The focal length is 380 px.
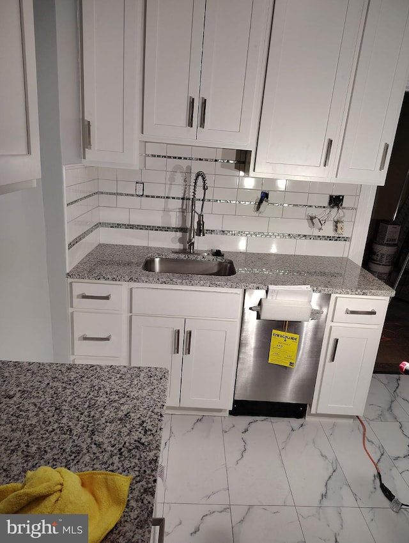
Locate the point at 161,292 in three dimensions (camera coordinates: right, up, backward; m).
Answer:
(-0.24, -0.12, -2.11)

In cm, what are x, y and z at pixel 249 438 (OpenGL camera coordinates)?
(26, -97, -221)

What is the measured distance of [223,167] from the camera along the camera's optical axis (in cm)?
250

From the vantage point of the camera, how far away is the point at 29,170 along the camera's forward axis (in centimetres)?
89

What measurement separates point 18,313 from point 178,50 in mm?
1527

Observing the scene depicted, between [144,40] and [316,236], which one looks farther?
[316,236]

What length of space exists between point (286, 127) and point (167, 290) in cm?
112

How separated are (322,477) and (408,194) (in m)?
3.85

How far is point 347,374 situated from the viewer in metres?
2.28

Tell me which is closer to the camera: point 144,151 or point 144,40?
point 144,40

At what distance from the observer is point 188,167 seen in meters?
2.50

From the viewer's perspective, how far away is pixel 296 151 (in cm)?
218

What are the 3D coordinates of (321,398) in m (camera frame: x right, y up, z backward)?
(0.71, -0.77, -2.32)

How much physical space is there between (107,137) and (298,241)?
1424mm

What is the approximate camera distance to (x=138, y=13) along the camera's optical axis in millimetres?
1913

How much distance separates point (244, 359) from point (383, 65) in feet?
5.90

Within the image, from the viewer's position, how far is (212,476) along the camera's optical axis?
1938mm

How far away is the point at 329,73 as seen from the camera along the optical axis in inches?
81.5

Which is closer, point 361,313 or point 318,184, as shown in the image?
point 361,313

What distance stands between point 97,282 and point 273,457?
136 centimetres

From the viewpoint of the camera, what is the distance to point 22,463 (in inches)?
32.0
